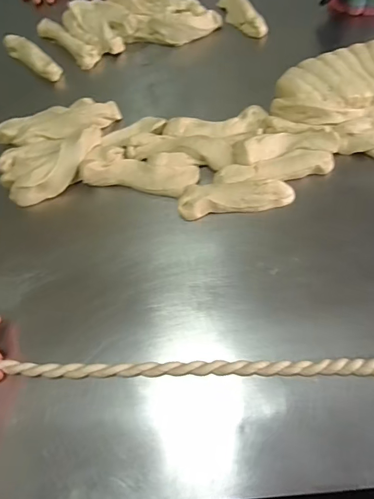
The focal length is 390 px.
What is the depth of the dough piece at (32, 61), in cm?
66.4
